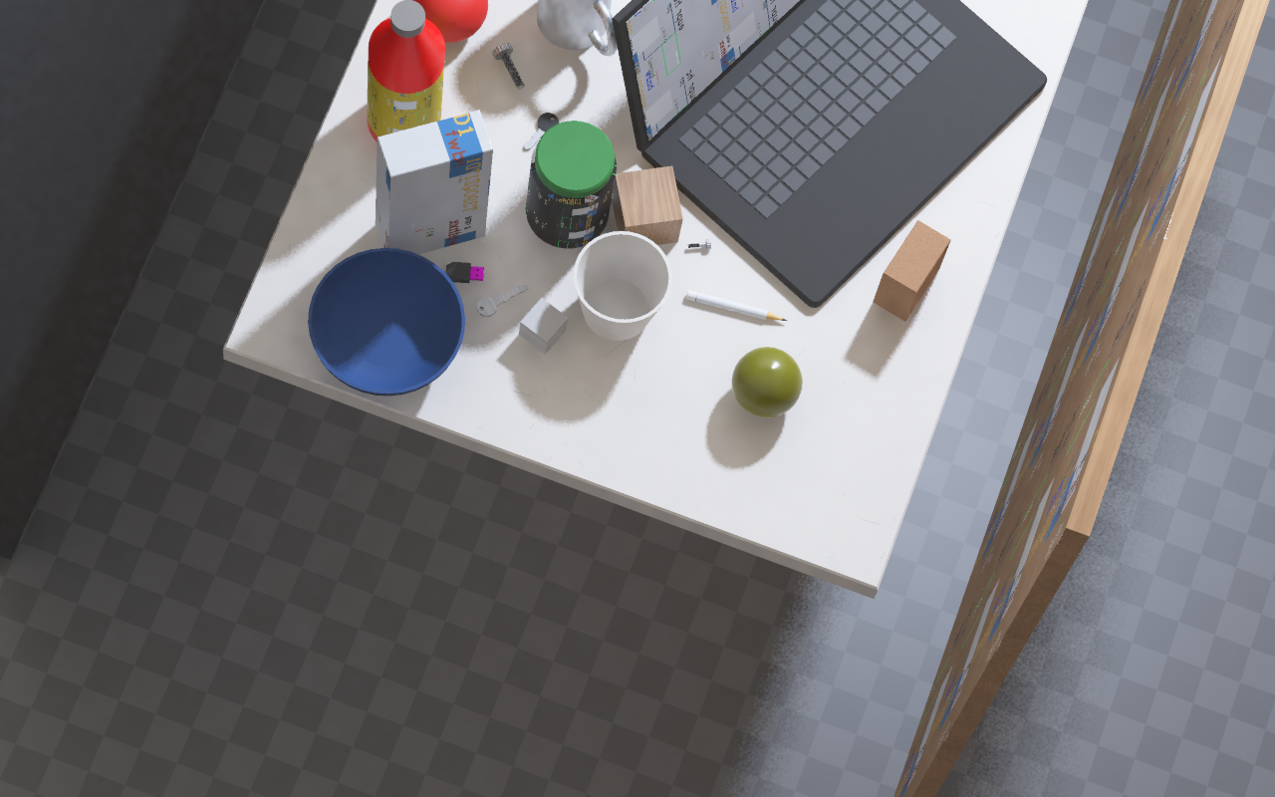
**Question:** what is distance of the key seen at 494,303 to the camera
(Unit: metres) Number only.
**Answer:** 3.36

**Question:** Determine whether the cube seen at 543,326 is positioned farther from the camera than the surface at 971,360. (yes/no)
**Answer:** no

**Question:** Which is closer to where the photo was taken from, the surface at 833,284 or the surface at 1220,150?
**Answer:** surface at 833,284

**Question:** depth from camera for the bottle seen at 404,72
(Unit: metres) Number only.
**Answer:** 3.26

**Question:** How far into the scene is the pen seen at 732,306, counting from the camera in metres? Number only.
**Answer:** 3.37

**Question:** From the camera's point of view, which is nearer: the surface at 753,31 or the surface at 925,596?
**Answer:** surface at 753,31

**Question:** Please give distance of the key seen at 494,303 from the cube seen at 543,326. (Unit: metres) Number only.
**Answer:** 0.06

